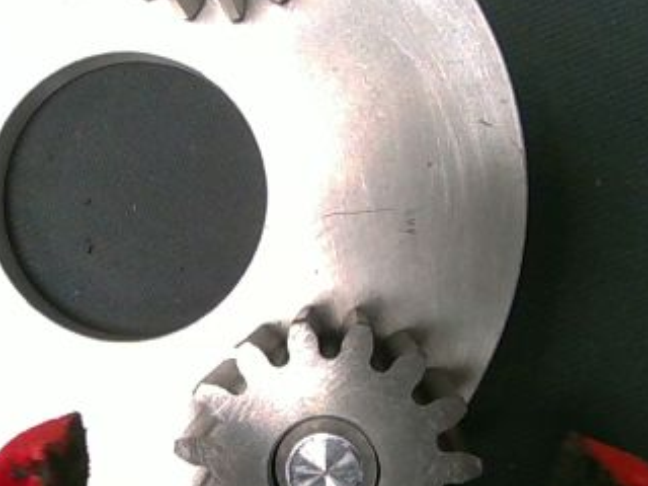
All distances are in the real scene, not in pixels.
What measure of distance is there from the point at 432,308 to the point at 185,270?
4.3 cm

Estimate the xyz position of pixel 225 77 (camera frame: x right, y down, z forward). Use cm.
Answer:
(-1.7, -2.8, 13.2)

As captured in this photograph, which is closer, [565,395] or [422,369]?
[422,369]

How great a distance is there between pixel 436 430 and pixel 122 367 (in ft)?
0.178

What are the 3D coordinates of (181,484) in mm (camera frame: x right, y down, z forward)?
(-25, 42, 133)

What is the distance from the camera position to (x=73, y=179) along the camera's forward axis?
5.44 inches

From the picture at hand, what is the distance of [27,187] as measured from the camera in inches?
5.43

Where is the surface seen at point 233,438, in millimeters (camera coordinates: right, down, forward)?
(-13, 28, 113)

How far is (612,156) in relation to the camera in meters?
0.139

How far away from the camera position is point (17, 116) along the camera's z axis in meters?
0.134

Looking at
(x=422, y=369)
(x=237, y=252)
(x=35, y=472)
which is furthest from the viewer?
(x=237, y=252)

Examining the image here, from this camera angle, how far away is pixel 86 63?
135 mm

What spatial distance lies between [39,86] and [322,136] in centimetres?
5.0

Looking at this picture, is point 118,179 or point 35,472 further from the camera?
point 118,179

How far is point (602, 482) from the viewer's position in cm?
9.2

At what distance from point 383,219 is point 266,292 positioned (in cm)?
2.3

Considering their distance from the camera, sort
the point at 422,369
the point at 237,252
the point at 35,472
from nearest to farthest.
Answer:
the point at 35,472, the point at 422,369, the point at 237,252

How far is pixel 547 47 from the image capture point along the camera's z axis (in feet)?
0.454

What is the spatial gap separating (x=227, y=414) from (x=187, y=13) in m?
0.065

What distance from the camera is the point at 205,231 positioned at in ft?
0.451

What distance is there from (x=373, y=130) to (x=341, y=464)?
0.054 meters

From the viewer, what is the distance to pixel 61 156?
13.8cm

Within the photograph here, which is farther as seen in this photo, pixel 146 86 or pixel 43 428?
pixel 146 86
